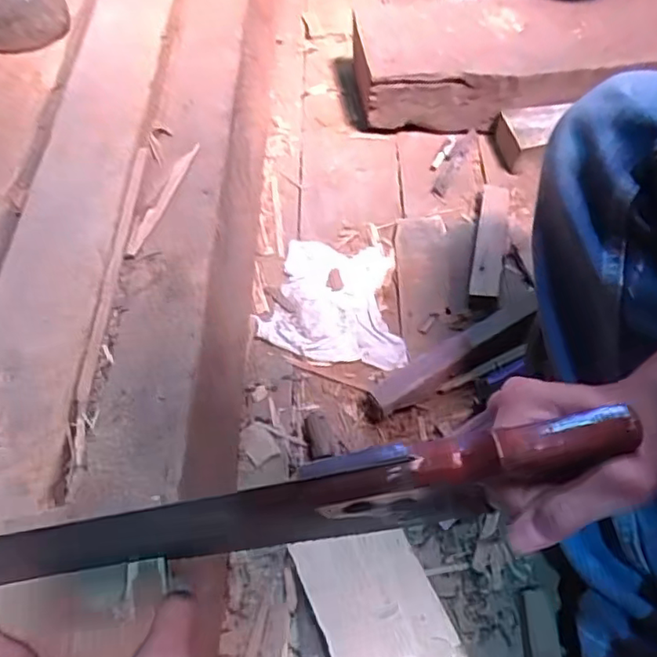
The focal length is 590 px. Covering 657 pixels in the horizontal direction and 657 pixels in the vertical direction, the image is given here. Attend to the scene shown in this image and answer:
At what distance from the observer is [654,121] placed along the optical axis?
13.49 inches

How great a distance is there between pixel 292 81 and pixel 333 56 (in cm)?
8.2

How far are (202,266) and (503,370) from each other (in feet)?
0.890

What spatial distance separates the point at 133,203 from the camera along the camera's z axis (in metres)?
0.480

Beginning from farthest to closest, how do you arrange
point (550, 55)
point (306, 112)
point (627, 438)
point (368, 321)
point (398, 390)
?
point (306, 112)
point (550, 55)
point (368, 321)
point (398, 390)
point (627, 438)

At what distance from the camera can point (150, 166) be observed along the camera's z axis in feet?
1.649

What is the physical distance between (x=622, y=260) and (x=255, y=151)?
0.403m

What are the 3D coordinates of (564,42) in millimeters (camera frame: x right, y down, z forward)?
(264, -318, 655)

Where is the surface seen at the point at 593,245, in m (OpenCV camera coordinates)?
(0.172, -0.054, 0.373)

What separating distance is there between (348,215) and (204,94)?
0.179m

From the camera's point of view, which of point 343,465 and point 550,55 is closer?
point 343,465

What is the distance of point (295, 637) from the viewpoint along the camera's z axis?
416 millimetres

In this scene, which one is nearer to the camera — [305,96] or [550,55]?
[550,55]

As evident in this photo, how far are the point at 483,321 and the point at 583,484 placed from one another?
294 mm

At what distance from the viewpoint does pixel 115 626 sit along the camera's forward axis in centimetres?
30.0

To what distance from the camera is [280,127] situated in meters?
0.707

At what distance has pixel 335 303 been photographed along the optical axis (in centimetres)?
56.8

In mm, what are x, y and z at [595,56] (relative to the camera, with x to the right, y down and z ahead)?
(293, -298, 641)

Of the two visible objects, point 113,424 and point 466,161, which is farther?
point 466,161

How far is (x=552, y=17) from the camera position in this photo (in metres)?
0.678

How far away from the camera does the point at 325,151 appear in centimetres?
68.7

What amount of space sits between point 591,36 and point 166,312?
0.566 m

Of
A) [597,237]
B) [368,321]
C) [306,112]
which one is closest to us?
[597,237]
